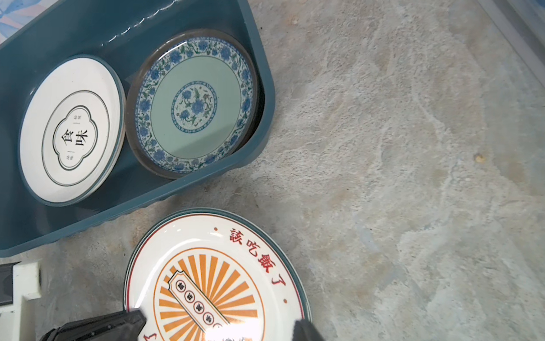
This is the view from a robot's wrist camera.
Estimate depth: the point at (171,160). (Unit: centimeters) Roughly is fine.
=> I'd say 29 centimeters.
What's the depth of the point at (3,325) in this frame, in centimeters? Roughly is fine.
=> 21 centimeters or so.
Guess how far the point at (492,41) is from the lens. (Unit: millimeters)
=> It's about 286 millimeters away.
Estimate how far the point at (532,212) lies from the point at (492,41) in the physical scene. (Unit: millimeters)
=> They're about 129 millimeters apart.
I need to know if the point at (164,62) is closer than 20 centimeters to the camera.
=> No
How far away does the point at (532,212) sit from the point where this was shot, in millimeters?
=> Somewhere near 259 millimeters.
